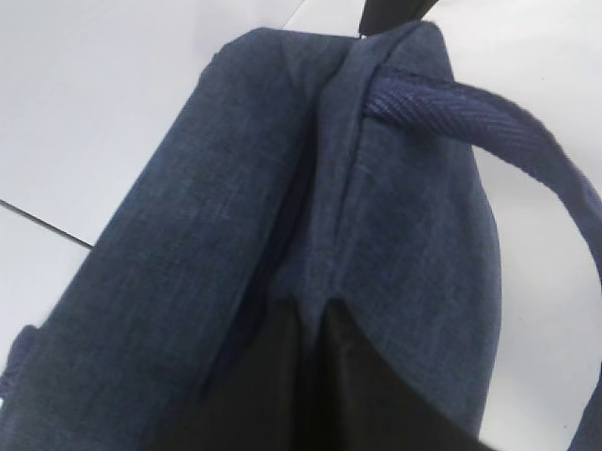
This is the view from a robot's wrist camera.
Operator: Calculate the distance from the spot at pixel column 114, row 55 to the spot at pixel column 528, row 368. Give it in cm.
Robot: roughly 35.7 centimeters
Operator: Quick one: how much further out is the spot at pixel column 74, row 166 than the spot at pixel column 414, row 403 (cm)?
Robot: 29.8 centimeters more distance.
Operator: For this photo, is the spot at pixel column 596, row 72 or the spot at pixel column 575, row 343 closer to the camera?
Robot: The spot at pixel column 575, row 343 is closer.
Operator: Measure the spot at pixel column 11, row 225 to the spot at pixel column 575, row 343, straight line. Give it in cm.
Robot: Best guess: 40.7 centimeters.
